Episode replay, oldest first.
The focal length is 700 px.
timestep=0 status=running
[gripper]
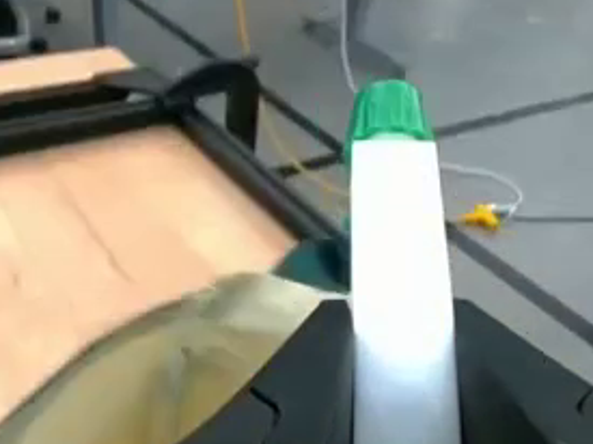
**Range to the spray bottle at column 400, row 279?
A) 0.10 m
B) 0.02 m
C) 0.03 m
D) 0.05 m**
A

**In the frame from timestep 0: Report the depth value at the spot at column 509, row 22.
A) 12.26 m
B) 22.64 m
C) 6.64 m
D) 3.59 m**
D

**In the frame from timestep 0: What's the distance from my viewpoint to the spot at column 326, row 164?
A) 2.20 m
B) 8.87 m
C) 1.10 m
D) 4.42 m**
A

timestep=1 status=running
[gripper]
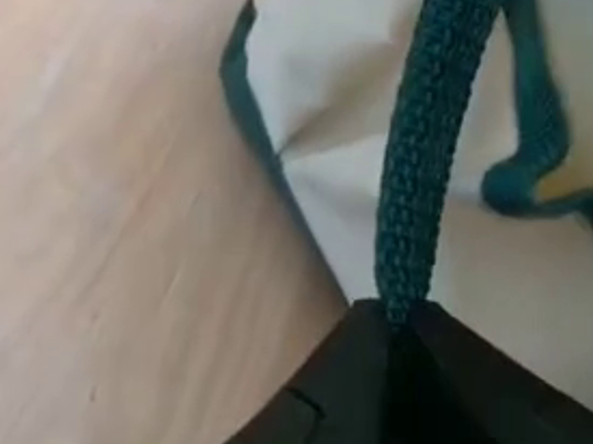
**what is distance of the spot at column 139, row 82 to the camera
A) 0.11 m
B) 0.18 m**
B

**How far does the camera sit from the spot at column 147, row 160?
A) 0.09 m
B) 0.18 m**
B

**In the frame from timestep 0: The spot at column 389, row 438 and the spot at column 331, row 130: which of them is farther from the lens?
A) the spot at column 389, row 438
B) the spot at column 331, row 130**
B

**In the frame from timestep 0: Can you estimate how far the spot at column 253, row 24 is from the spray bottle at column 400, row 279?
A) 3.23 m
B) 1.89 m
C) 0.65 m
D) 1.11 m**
A

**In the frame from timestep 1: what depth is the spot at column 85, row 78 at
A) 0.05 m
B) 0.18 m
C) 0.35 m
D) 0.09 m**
B

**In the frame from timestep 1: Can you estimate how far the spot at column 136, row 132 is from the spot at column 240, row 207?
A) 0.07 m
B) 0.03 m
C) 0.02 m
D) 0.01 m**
B

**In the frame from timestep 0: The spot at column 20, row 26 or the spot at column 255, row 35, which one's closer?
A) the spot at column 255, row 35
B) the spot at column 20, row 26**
B

